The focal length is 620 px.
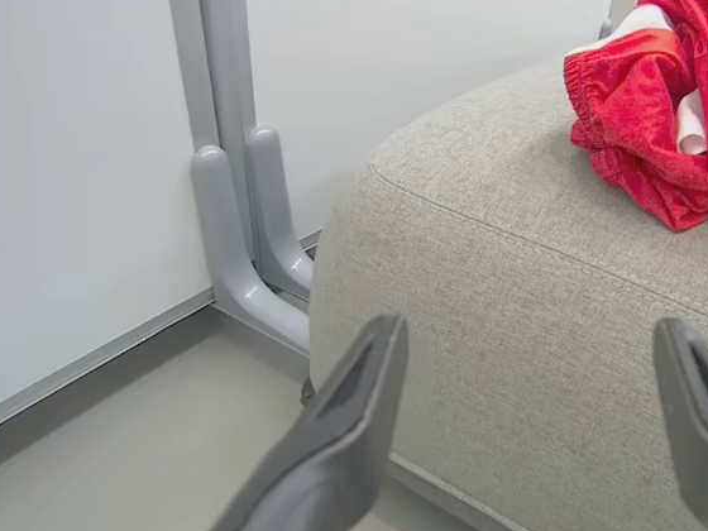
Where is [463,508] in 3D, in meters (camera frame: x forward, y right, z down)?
(0.471, 0.084, 0.194)

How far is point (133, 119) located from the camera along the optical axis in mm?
622

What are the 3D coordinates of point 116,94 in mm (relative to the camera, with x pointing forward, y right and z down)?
(603, -194, -143)

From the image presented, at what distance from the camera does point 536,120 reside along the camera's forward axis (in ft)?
1.51

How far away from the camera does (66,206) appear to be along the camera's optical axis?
601mm

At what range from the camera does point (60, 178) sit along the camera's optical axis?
0.59 meters

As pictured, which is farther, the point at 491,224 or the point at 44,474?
the point at 44,474

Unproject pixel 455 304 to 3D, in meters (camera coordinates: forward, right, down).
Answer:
(0.393, 0.065, 0.024)

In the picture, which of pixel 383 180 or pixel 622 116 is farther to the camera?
pixel 383 180

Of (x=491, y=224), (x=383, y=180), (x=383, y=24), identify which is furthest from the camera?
(x=383, y=24)

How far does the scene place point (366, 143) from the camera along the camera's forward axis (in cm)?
87.2

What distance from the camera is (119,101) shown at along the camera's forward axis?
607 mm

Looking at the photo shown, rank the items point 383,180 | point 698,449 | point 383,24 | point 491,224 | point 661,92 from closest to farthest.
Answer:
point 698,449 → point 661,92 → point 491,224 → point 383,180 → point 383,24

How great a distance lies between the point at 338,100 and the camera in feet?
2.64

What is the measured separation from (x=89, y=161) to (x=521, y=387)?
42.8 cm

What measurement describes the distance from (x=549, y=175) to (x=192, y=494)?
0.44 meters

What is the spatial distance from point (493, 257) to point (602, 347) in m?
0.09

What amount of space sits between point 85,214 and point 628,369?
0.49m

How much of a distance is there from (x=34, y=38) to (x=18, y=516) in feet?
1.29

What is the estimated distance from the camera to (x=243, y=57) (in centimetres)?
68.4

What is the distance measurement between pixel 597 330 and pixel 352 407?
28.5 centimetres

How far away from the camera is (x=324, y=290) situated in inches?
19.08
